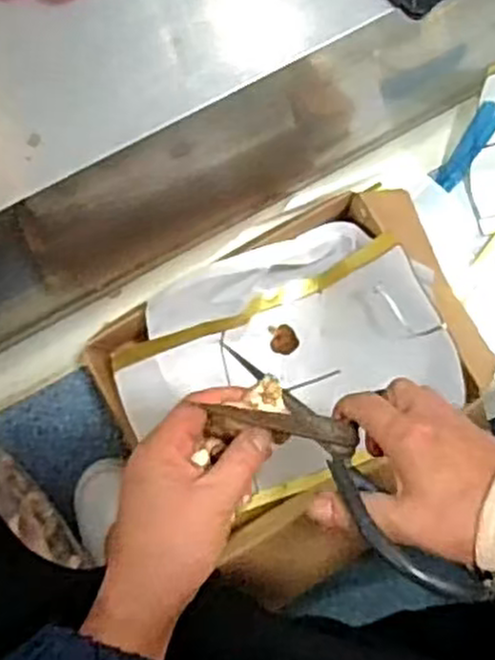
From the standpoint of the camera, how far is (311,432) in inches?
17.29

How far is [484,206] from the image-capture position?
2.749 ft

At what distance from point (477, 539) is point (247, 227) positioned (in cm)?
50.0

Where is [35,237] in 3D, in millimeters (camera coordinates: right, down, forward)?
(-207, -93, 756)

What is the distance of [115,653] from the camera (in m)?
0.379

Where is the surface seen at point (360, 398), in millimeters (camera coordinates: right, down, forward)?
(68, 39, 456)

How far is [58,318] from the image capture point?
2.744ft

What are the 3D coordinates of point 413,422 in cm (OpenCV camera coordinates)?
(9.2, 4.9, 41.6)

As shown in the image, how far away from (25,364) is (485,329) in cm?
51.6

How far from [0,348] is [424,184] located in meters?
0.504

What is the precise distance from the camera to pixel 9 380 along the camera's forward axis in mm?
854

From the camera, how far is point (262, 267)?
0.766 m

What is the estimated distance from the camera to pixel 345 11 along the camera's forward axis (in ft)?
1.624

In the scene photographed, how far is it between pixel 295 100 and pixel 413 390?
0.419 meters

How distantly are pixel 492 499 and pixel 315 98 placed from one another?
1.740ft

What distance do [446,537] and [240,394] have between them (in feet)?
0.460

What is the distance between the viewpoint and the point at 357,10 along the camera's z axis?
1.619ft

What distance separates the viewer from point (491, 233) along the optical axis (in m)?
0.835
